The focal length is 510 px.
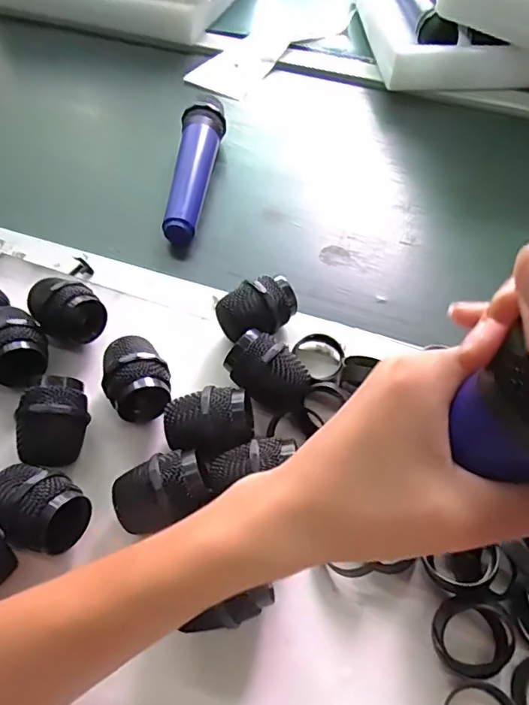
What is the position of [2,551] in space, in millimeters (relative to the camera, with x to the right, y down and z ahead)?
(-160, 122, 313)

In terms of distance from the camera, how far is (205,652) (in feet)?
1.01

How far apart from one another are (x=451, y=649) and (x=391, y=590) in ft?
0.15

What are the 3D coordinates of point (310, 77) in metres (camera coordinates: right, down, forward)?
(0.063, -0.376, 0.698)

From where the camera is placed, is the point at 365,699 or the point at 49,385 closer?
the point at 365,699

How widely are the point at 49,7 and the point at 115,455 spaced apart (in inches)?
30.40

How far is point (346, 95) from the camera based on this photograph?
682 mm

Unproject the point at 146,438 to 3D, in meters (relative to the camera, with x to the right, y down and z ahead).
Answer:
(-0.090, 0.066, 0.392)

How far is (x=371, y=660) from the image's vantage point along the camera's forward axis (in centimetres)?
30.6

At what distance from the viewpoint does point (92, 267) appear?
475mm

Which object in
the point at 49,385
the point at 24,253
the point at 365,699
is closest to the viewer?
the point at 365,699

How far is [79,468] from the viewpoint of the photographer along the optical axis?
0.37 metres

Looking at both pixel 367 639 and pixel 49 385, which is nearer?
pixel 367 639

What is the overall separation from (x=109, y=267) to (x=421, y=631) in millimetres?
389

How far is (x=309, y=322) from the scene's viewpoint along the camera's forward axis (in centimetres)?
45.9

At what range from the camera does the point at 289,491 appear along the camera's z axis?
0.651 feet

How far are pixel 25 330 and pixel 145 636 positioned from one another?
10.04 inches

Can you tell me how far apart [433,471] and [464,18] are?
0.67 m

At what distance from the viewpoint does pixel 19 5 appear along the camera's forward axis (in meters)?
0.78

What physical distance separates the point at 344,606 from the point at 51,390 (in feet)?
0.79

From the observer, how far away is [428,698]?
29.6 cm

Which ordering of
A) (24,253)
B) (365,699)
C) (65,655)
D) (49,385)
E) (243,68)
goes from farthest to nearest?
1. (243,68)
2. (24,253)
3. (49,385)
4. (365,699)
5. (65,655)

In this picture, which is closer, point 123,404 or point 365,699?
point 365,699
